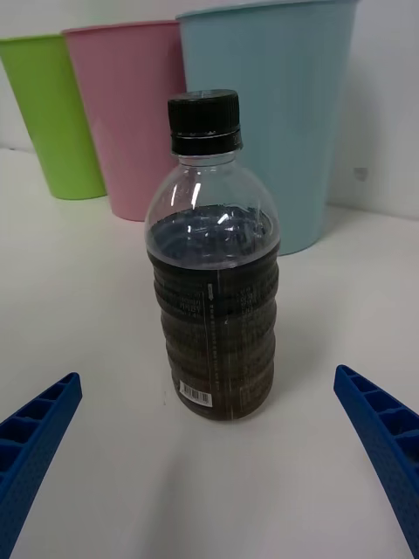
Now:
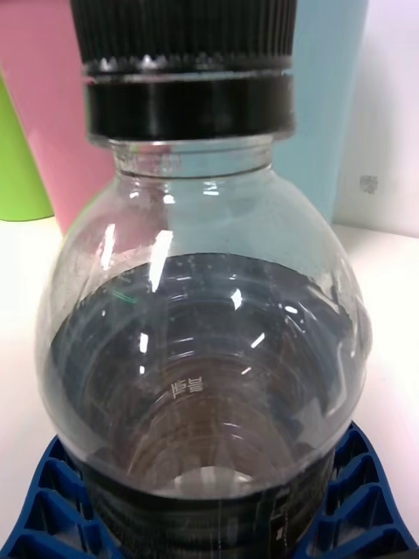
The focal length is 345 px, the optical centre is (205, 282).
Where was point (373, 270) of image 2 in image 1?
[358, 239]
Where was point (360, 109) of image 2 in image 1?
[354, 113]
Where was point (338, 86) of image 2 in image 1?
[327, 98]
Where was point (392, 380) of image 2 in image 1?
[358, 306]
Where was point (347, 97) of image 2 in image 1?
[335, 106]
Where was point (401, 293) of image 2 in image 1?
[377, 255]
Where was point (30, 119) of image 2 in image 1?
[99, 117]
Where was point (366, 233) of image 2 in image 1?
[357, 213]
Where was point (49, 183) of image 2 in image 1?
[108, 167]
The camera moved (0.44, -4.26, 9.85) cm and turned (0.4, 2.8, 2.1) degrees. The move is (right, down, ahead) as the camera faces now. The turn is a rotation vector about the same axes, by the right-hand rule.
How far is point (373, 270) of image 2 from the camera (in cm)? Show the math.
Match in image 1: (358, 239)
Lens distortion: small
Without the rotation = (358, 239) rotated by (-0.4, -2.8, -2.1) degrees = (337, 237)
Parallax in x = 337 - 373 = -36 px
Pixels from centre = 337 - 205 = 132 px
Depth = (focal length × move right - pixels from centre × move ahead) / parallax = (345 × 0.44 - 132 × 9.85) / (-36) = (151.8 - 1300.2) / (-36) = -1148.4 / (-36) = 31.9 cm
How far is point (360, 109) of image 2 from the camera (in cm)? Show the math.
Match in image 1: (354, 113)
Lens distortion: small
Without the rotation = (354, 113) rotated by (-0.4, -2.8, -2.1) degrees = (328, 114)
Parallax in x = 328 - 360 = -32 px
Pixels from centre = 328 - 205 = 123 px
Depth = (focal length × move right - pixels from centre × move ahead) / parallax = (345 × 0.44 - 123 × 9.85) / (-32) = (151.8 - 1211.55) / (-32) = -1059.75 / (-32) = 33.1 cm
